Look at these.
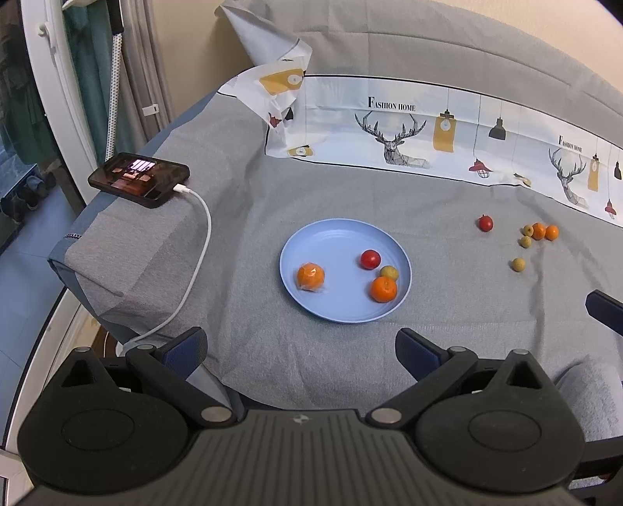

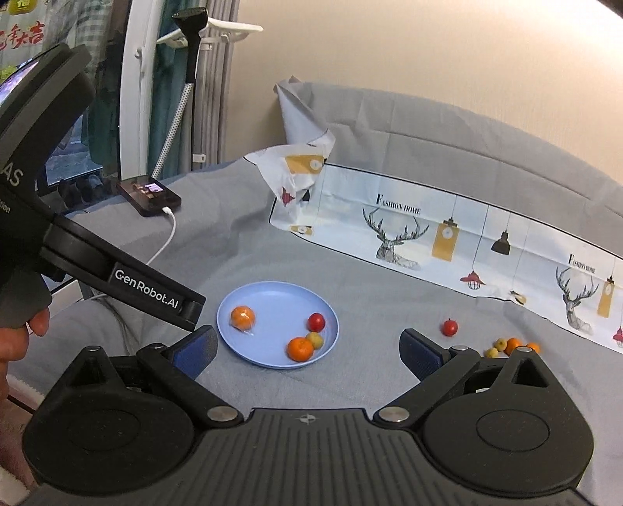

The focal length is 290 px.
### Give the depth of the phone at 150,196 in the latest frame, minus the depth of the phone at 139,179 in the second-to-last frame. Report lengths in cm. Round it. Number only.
12

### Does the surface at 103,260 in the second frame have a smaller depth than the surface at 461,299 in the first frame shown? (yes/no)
Yes

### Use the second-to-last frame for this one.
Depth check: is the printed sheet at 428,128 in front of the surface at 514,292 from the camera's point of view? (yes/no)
No

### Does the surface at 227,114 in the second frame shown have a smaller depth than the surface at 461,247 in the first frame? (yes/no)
No

